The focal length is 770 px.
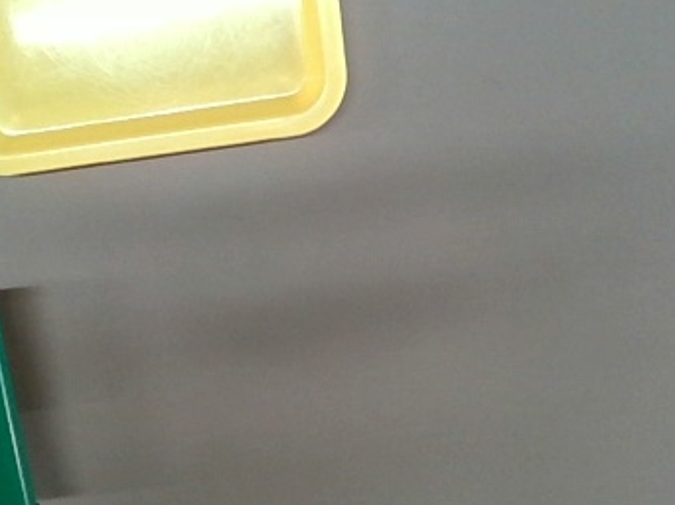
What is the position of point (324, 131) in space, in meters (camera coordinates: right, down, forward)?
(-0.010, -0.083, 0.525)

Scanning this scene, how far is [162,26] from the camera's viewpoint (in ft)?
1.637

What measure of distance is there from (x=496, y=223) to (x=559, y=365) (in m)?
0.119

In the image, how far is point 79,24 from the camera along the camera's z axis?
49.3cm

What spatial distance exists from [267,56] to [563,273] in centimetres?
25.9

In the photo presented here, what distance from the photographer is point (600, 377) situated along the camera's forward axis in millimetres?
587

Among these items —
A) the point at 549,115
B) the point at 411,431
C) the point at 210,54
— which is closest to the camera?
the point at 210,54

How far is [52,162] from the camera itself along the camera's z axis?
488 millimetres

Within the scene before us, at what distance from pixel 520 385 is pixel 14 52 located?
0.431 m

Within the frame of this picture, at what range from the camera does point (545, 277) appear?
565 mm

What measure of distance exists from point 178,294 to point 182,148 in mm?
109

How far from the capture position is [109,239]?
1.730ft

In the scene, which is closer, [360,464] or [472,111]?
[472,111]

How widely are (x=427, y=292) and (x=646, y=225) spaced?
15.9 cm

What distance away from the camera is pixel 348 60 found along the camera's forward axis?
0.516m

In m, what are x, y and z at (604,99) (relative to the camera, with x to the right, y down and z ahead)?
(0.179, -0.104, 0.540)

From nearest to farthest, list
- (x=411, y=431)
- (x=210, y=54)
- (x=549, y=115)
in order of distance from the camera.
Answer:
(x=210, y=54)
(x=549, y=115)
(x=411, y=431)

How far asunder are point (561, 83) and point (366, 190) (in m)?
0.148

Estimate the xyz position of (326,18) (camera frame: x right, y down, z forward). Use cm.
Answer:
(-0.8, -14.9, 48.7)

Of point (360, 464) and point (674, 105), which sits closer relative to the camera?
point (674, 105)

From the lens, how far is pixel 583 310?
57.4 centimetres

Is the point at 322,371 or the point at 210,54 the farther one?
the point at 322,371

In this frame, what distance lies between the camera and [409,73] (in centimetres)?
52.3
